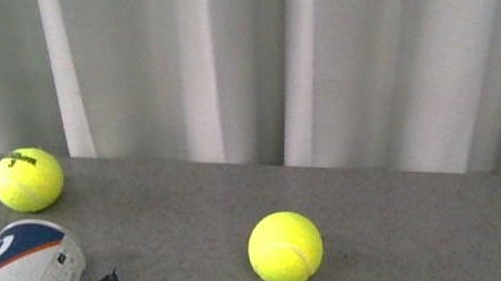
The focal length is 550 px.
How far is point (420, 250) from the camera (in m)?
0.57
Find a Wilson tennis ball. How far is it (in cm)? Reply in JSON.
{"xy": [284, 240], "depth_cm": 48.3}
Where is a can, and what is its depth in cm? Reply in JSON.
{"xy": [30, 270], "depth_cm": 41.1}
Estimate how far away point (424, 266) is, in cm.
54.4
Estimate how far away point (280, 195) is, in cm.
65.6
